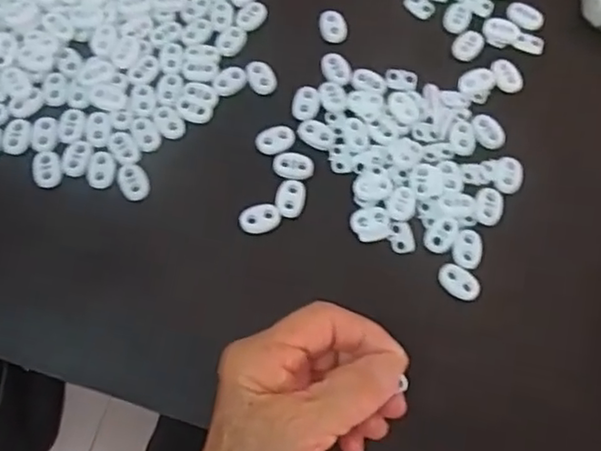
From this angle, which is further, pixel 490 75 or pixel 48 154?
pixel 490 75

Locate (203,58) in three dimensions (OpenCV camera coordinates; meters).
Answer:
(-0.063, -0.106, 0.394)

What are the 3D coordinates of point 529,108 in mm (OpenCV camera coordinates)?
(143, -74, 408)

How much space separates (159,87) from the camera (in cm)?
38.2

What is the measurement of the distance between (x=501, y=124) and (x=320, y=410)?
0.742 ft

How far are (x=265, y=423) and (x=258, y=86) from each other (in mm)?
214

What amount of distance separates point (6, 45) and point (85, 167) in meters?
0.093

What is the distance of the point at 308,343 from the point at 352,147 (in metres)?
0.145

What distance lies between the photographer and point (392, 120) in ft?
1.269

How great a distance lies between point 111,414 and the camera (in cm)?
102.9

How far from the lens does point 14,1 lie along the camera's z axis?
0.383m

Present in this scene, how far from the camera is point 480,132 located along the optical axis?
39.2 centimetres

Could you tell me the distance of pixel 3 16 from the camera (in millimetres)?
379

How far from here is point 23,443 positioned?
0.989 m

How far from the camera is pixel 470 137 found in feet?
1.283

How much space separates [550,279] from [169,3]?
290 millimetres

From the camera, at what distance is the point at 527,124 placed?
0.403 m

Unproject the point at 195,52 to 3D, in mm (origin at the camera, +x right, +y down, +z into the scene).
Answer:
(-67, -110, 395)

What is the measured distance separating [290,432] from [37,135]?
0.762ft
